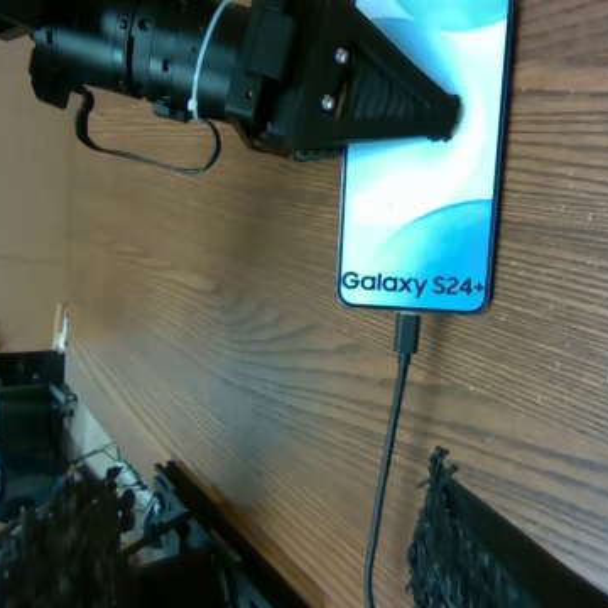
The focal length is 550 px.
| lateral gap to the phone located at (419, 183) | Right by 7.5 cm. |
| vertical aim offset for the phone located at (419, 183), gripper frame | Up by 0.8 cm. |
